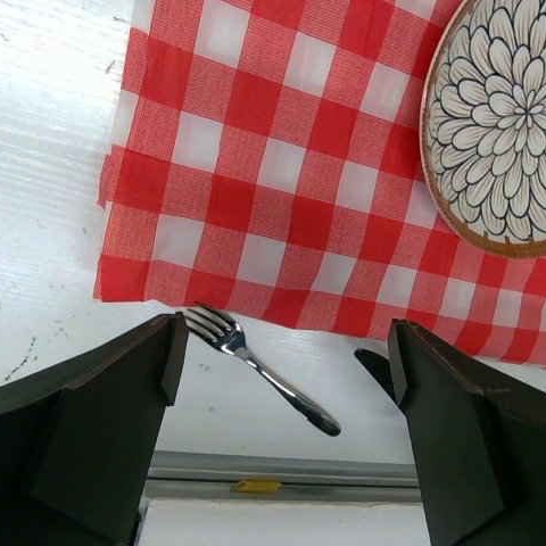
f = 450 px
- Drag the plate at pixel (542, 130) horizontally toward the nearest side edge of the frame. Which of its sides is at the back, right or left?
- Left
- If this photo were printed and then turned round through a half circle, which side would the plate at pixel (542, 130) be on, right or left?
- Left
